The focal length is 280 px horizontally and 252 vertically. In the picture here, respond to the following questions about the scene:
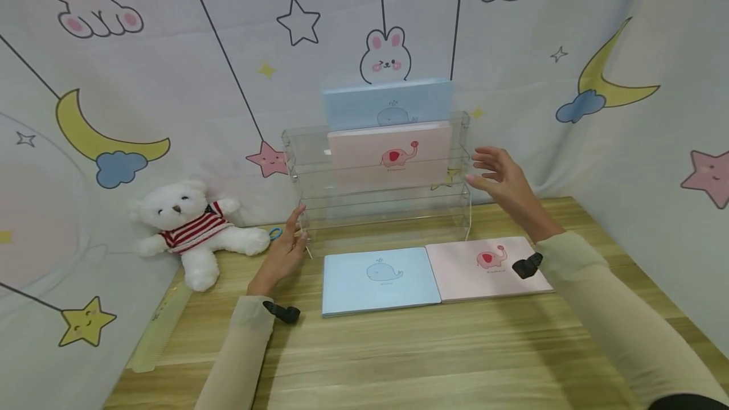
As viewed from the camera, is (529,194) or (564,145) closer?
(529,194)

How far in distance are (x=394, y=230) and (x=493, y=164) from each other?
0.283m

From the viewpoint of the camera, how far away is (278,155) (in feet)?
2.034

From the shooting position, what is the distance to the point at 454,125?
55.6cm

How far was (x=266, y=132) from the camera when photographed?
57.8 cm

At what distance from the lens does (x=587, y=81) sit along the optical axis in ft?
1.722

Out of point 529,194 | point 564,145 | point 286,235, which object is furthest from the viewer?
point 564,145

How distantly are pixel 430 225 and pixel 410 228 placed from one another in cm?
5.0

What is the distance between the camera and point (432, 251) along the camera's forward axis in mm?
614

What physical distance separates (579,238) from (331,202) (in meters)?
0.492

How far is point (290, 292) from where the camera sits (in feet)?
1.902

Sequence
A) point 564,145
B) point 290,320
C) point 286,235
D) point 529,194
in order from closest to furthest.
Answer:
point 529,194
point 290,320
point 286,235
point 564,145

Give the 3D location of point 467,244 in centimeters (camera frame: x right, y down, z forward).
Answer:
(21.7, 9.8, 61.8)

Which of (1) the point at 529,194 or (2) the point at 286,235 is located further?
(2) the point at 286,235

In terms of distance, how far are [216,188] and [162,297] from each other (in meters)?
0.280

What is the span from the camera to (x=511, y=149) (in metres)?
0.623

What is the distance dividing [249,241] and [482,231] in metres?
0.540

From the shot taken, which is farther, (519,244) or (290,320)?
(519,244)

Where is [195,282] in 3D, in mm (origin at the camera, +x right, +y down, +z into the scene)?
(-350, 174, 561)

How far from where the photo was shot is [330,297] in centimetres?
54.2

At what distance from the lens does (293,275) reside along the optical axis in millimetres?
611

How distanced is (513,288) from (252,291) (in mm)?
493

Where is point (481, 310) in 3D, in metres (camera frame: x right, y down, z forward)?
(0.209, 0.217, 0.518)
